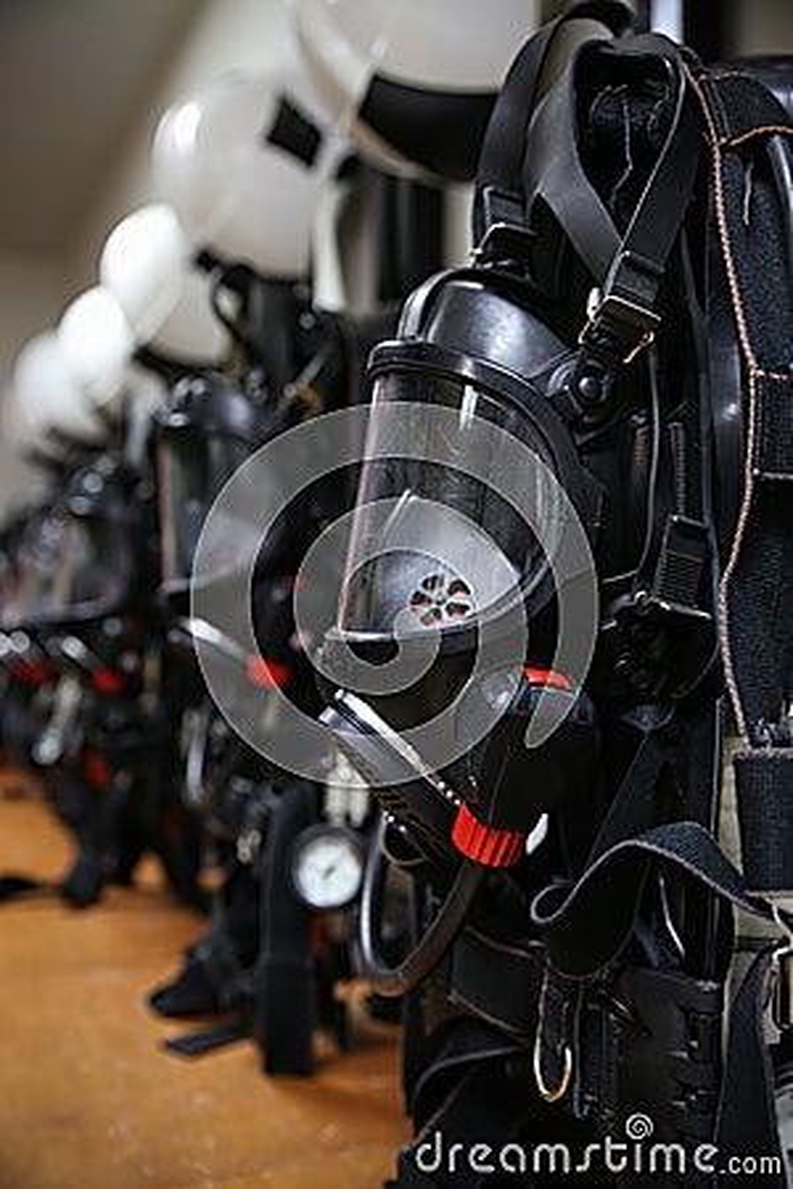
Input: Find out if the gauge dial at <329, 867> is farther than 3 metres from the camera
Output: no
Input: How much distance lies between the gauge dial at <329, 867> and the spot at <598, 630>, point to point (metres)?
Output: Just about 0.612 metres.
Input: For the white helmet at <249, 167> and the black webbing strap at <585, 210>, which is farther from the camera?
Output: The more distant is the white helmet.
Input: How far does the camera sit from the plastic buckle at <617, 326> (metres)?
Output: Maybe 1.125 metres.
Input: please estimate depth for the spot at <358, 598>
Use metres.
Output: Roughly 1.183 metres from the viewpoint.
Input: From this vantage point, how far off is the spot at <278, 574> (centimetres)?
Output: 172.9 centimetres.
